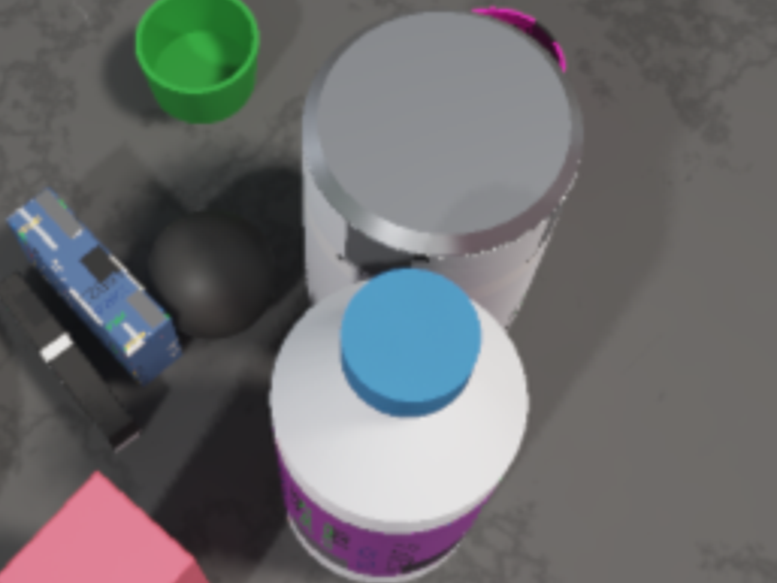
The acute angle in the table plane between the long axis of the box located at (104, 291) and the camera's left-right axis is 47°.
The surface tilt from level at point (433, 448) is 58°.
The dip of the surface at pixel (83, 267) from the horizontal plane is 0°.
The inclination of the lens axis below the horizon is 68°.
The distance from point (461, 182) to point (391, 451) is 7.7 centimeters.
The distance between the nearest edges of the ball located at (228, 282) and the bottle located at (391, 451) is 3.3 centimeters.
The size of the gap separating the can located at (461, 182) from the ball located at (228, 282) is 1.0 centimeters.
